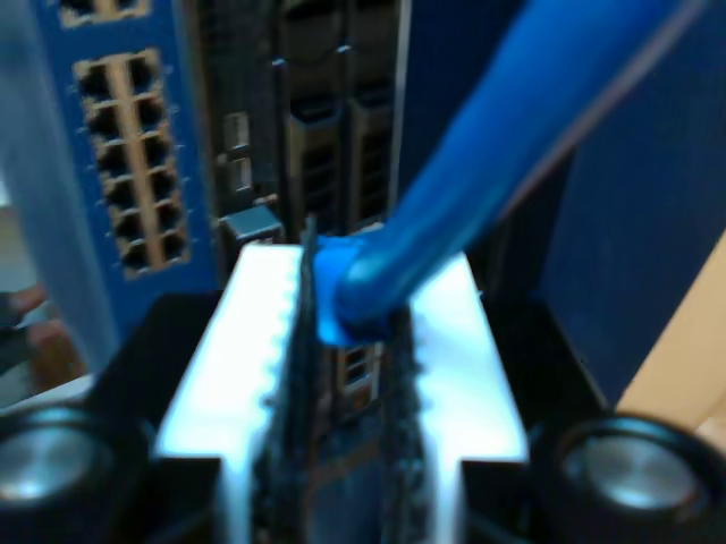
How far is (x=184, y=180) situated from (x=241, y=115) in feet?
0.10

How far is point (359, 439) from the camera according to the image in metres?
0.37

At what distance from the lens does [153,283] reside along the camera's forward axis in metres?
0.27

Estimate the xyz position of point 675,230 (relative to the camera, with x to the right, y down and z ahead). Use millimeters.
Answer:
(159, -20, 363)

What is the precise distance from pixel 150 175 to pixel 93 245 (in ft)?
0.11

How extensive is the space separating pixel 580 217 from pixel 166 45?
10.68 inches

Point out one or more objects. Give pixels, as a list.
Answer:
- cable (477, 183)

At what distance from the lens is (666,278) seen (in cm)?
37.5

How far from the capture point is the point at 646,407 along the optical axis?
1.190ft

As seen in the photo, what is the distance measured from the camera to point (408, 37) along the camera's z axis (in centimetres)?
28.5

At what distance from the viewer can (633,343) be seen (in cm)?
40.3

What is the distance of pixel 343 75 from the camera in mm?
264

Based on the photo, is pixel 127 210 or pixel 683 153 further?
pixel 683 153

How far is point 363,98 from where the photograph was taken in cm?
27.7

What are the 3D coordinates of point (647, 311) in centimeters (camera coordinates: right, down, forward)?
(15.5, 2.3, 39.0)

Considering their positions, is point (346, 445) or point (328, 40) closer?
point (328, 40)

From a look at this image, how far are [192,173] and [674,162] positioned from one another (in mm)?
242

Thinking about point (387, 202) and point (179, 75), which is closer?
point (179, 75)
